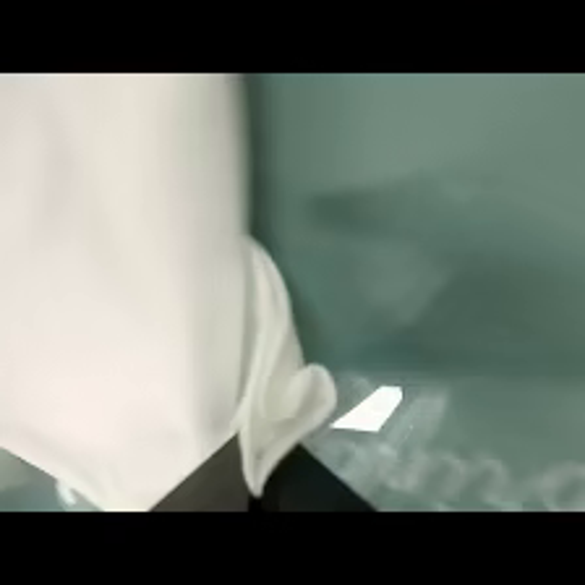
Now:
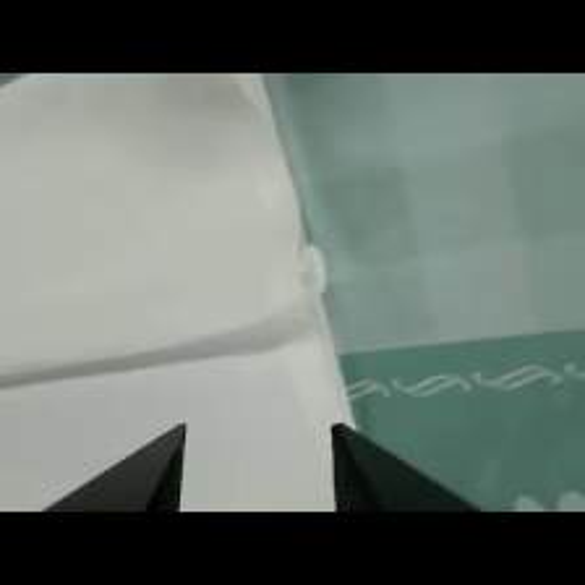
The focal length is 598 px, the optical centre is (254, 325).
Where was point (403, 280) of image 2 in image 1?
out of view
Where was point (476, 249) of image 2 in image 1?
out of view
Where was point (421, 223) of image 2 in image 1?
out of view
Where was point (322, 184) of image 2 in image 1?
out of view
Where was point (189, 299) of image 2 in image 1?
out of view
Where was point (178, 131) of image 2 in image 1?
out of view
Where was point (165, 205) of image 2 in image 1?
out of view
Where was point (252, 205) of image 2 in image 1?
out of view
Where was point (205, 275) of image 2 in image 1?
out of view
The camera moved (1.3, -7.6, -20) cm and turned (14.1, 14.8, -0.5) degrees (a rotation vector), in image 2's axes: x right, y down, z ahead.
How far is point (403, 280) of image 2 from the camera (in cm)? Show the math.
Same point in image 1: out of view, so can't triangulate
Depth by eye ≈ 26.6 cm
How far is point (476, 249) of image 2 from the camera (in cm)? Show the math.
Same point in image 1: out of view, so can't triangulate
Depth by eye ≈ 25.0 cm
